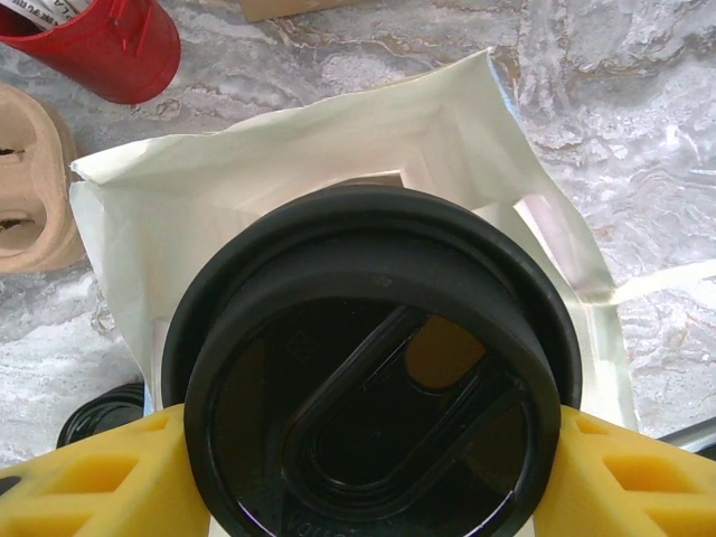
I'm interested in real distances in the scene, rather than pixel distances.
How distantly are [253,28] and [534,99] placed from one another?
244 mm

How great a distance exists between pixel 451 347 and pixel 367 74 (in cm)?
34.2

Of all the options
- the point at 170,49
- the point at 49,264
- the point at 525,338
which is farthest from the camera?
the point at 170,49

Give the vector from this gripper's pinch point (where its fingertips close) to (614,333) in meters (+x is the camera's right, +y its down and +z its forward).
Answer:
(0.215, 0.021, 0.282)

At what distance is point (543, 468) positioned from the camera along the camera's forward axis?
8.2cm

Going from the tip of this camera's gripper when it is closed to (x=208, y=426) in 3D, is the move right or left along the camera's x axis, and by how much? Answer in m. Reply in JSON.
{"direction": "left", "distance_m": 0.029}

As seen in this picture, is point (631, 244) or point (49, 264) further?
point (631, 244)

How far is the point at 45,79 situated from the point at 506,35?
1.287ft

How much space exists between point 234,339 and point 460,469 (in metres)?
0.049

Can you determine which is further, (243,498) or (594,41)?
(594,41)

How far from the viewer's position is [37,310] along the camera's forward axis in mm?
380

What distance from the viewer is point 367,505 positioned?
8.5 centimetres

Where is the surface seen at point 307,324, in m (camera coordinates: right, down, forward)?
(-0.010, 0.010, 0.078)

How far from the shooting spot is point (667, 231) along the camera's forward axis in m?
0.376

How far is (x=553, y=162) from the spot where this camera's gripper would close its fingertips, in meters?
0.346

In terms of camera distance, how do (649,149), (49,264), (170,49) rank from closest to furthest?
1. (49,264)
2. (170,49)
3. (649,149)

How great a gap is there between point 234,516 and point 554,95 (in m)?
0.393

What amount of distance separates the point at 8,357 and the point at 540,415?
0.464 meters

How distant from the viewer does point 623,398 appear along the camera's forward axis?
384 mm

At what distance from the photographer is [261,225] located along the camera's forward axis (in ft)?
0.266

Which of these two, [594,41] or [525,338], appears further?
[594,41]

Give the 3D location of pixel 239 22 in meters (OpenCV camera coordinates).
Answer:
(-0.104, -0.207, 0.366)

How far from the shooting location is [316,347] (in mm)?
79

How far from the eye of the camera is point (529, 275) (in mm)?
85

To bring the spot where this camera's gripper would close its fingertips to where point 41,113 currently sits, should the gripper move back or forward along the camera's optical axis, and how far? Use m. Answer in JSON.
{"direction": "forward", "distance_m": 0.152}

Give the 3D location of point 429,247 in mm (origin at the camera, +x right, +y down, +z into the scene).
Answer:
(12, -4, 80)

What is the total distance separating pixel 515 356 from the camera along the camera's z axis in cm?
7.2
